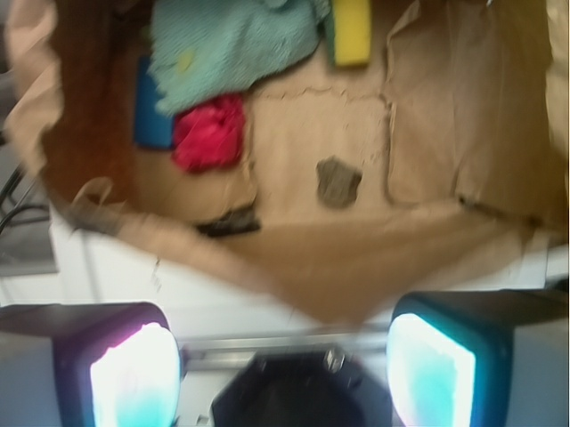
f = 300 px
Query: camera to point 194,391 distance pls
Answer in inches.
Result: That's 10.7 in.
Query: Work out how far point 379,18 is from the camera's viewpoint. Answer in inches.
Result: I'd estimate 7.8 in.
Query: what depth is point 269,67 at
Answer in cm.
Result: Looks like 19.3 cm.
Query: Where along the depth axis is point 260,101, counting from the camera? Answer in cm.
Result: It's 21.4 cm away.
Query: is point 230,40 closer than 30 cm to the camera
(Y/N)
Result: Y
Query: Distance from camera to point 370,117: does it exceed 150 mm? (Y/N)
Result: Y
